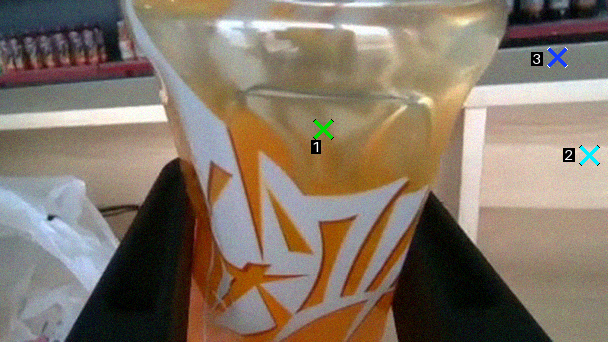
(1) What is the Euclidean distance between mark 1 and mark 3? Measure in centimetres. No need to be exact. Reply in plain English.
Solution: I'd say 51cm.
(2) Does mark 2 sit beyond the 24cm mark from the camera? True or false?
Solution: True
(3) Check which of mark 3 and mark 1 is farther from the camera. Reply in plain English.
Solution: Mark 3 is the farther one.
